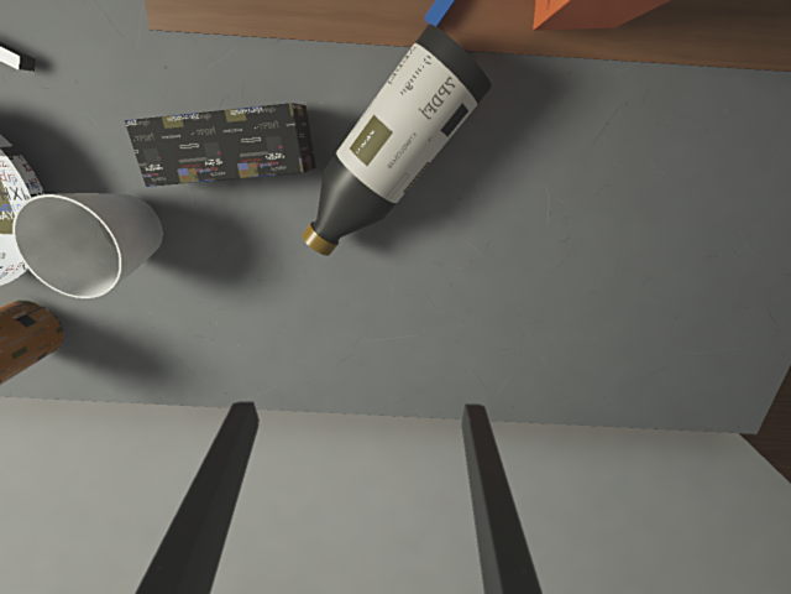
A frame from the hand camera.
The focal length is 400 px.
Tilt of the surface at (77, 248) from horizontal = 80°
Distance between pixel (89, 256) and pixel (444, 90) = 35.4 cm
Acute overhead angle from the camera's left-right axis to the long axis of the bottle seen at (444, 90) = 50°
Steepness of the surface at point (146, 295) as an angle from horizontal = 0°
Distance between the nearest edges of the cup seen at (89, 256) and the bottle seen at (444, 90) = 14.1 cm
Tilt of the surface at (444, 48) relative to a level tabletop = 21°
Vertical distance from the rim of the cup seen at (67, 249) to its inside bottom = 7.5 cm
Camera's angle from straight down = 24°
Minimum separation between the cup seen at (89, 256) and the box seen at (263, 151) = 3.0 cm
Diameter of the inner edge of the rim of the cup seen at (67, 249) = 8.3 cm
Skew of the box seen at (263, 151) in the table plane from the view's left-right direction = 5°
